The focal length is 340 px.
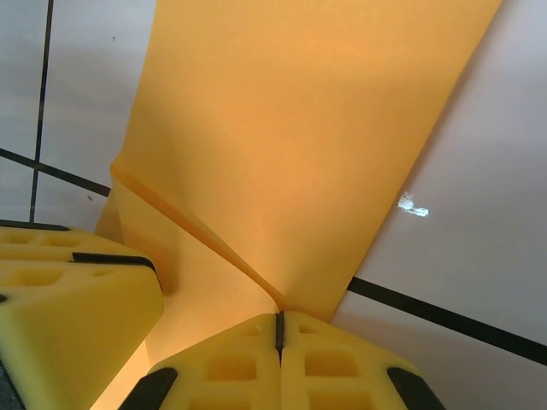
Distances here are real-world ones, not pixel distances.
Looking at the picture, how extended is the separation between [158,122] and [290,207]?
5.8 cm

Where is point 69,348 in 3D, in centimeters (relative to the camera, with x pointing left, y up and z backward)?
(4.5, -3.1, -7.4)

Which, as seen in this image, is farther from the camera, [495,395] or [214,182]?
[214,182]

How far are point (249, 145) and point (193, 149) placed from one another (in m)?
0.021

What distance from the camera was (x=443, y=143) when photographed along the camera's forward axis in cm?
7.6

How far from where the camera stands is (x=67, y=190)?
0.477 ft

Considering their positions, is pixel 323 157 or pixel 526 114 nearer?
pixel 526 114

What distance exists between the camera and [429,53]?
76 millimetres

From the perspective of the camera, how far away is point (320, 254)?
0.298ft

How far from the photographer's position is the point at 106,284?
83 millimetres

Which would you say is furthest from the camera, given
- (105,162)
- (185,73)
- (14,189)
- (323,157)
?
(14,189)

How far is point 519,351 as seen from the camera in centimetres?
7.1

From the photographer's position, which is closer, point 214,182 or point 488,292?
point 488,292

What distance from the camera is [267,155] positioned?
0.097m

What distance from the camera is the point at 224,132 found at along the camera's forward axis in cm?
10.4

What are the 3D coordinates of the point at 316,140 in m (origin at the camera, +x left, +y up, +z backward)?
(-0.011, 0.018, -0.089)

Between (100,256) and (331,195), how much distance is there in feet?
0.223

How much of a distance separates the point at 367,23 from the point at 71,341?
10.1cm

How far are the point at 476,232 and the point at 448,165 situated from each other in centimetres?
1.6

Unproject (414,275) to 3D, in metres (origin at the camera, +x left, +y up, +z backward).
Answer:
(-0.034, -0.016, -0.080)

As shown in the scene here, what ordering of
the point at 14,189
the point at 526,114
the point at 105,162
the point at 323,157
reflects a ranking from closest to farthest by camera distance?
the point at 526,114 → the point at 323,157 → the point at 105,162 → the point at 14,189

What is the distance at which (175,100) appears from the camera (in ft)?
0.370

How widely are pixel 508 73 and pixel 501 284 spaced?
0.146ft
